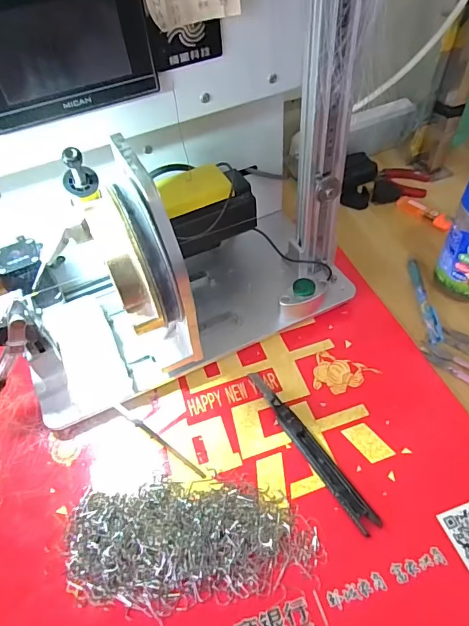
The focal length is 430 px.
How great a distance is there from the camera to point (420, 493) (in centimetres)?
35.0

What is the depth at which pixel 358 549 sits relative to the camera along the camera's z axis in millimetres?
327

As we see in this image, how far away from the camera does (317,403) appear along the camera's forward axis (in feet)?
1.342

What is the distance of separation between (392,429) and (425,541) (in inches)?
3.63

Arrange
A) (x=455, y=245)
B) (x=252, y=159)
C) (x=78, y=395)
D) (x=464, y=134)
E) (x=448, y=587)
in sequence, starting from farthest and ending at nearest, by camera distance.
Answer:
1. (x=464, y=134)
2. (x=252, y=159)
3. (x=455, y=245)
4. (x=78, y=395)
5. (x=448, y=587)

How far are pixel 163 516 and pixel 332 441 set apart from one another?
6.26 inches

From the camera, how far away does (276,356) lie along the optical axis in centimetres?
44.6

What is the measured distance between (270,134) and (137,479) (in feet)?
1.307

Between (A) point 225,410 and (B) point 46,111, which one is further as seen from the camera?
(A) point 225,410

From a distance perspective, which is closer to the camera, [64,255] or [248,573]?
[248,573]

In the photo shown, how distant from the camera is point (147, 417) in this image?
0.407m

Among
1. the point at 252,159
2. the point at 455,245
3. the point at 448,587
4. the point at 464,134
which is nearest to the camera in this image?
the point at 448,587

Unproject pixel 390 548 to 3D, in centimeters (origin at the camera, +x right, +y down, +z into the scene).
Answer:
(12.0, 18.0, 32.6)

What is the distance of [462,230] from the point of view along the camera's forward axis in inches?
16.63

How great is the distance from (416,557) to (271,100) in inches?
18.33

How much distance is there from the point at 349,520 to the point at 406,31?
0.654 meters

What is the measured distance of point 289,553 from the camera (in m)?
0.328

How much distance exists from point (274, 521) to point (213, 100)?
1.207 feet

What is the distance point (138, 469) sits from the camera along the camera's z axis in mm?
377

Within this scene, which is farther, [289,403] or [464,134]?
[464,134]

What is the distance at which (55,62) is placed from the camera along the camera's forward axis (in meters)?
0.314

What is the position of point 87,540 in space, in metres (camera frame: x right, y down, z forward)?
(-0.117, 0.181, 0.339)

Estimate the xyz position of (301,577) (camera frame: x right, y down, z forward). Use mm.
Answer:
(50, 197, 318)
